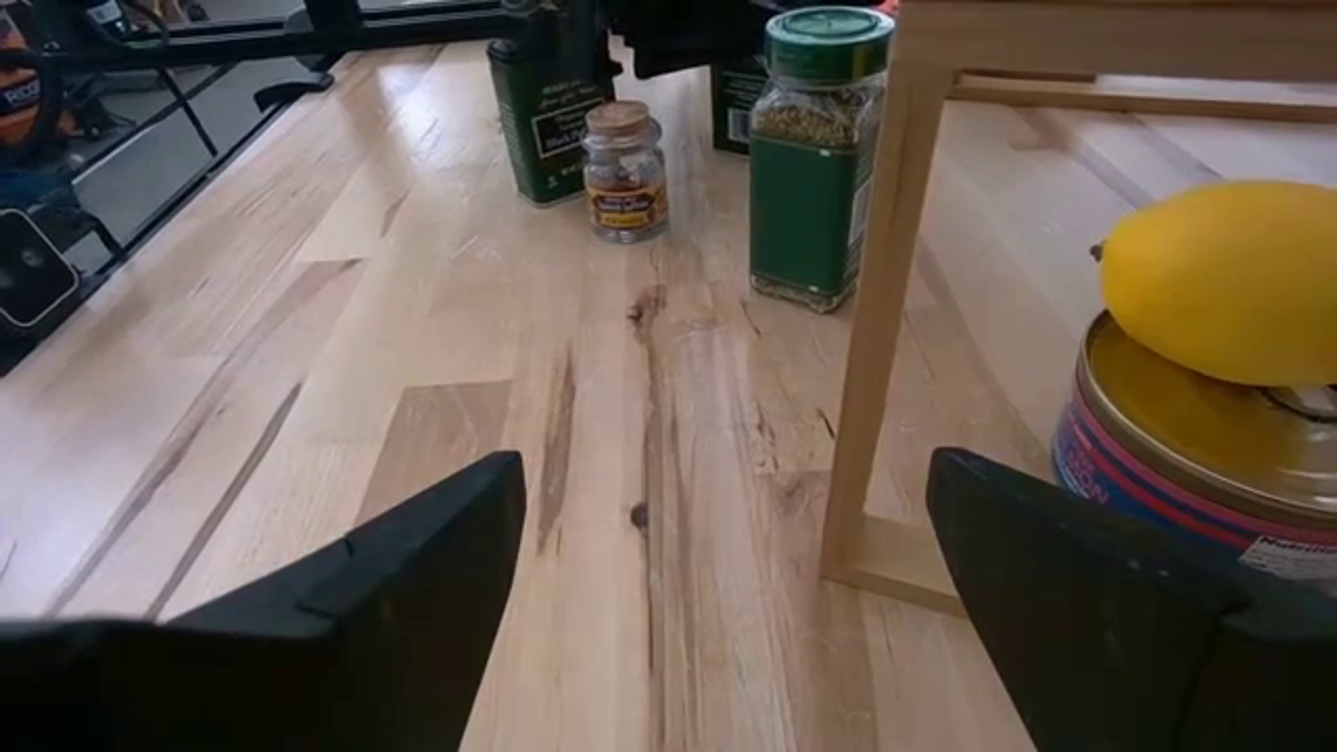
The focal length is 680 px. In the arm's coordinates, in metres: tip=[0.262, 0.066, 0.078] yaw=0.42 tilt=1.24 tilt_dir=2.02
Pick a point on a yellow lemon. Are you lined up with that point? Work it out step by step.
Yellow lemon: pixel (1218, 262)
Where the gripper would land if lowered vertically: (741, 729)
Gap right in the picture ≈ 0.124 m
Gap up in the picture ≈ 0.072 m
Picture right, in the arm's axes = (cos(yaw), sin(yaw)) = (cos(0.42), sin(0.42)) = (0.913, 0.408)
Picture up, in the arm's axes = (-sin(yaw), cos(yaw)) = (-0.408, 0.913)
Move = gap right × picture right + gap up × picture up = 0.124 × (0.913, 0.408) + 0.072 × (-0.408, 0.913) = (0.084, 0.116) m
New position = tip + move = (0.262, 0.066) + (0.084, 0.116) = (0.346, 0.182) m
Length of the move = √(0.084² + 0.116²) = 0.143 m
Lined up (within 0.02 m)? 0.143 ≥ 0.02, so no
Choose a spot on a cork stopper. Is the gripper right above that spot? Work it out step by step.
Cork stopper: pixel (619, 118)
Where the gripper would land if lowered vertically: (741, 729)
Gap right in the picture ≈ -0.033 m
Gap up in the picture ≈ 0.243 m
Picture right, in the arm's axes = (cos(yaw), sin(yaw)) = (cos(0.42), sin(0.42)) = (0.913, 0.408)
Picture up, in the arm's axes = (-sin(yaw), cos(yaw)) = (-0.408, 0.913)
Move = gap right × picture right + gap up × picture up = -0.033 × (0.913, 0.408) + 0.243 × (-0.408, 0.913) = (-0.129, 0.208) m
New position = tip + move = (0.262, 0.066) + (-0.129, 0.208) = (0.133, 0.274) m
Length of the move = √((-0.129)² + 0.208²) = 0.245 m
Lined up (within 0.02 m)? 0.245 ≥ 0.02, so no
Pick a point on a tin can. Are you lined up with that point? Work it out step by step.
Tin can: pixel (1200, 452)
Where the gripper would land if lowered vertically: (741, 729)
Gap right in the picture ≈ 0.118 m
Gap up in the picture ≈ 0.044 m
Picture right, in the arm's axes = (cos(yaw), sin(yaw)) = (cos(0.42), sin(0.42)) = (0.913, 0.408)
Picture up, in the arm's axes = (-sin(yaw), cos(yaw)) = (-0.408, 0.913)
Move = gap right × picture right + gap up × picture up = 0.118 × (0.913, 0.408) + 0.044 × (-0.408, 0.913) = (0.090, 0.088) m
New position = tip + move = (0.262, 0.066) + (0.090, 0.088) = (0.352, 0.154) m
Length of the move = √(0.090² + 0.088²) = 0.126 m
Lined up (within 0.02 m)? 0.126 ≥ 0.02, so no
